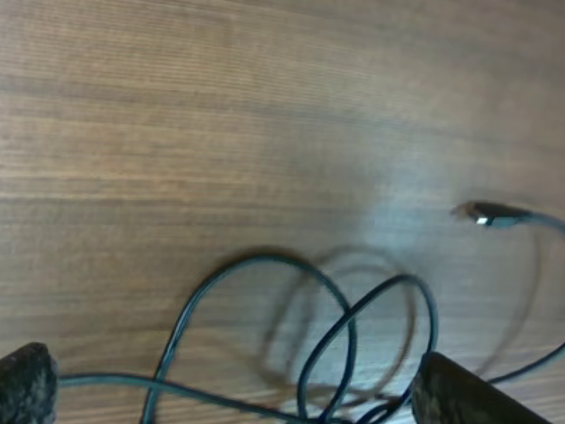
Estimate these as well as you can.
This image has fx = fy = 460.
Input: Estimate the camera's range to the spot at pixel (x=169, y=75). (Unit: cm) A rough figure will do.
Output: 24cm
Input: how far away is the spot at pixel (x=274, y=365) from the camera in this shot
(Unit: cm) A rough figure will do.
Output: 31cm
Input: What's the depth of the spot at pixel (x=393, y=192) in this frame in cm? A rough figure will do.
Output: 32cm
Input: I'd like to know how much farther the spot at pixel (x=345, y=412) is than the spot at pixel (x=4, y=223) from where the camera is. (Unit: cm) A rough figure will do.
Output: 12cm
